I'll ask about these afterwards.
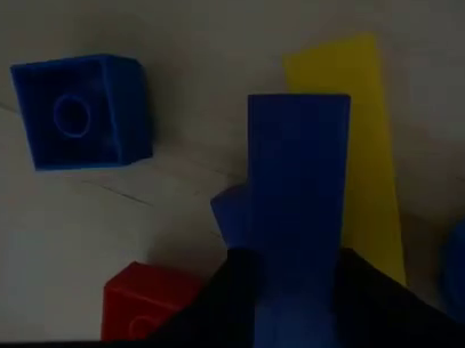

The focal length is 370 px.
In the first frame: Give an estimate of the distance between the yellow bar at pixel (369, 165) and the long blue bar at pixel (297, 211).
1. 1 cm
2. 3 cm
2
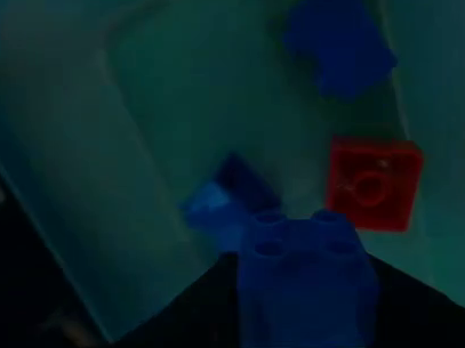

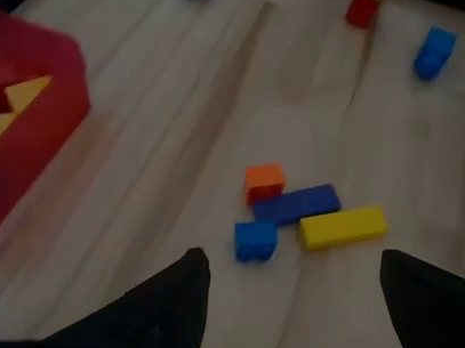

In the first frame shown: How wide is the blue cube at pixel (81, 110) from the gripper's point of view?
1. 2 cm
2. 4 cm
2
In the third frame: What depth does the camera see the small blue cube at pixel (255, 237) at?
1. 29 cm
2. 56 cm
1
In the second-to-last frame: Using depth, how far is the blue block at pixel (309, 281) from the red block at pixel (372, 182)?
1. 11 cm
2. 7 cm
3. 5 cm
2
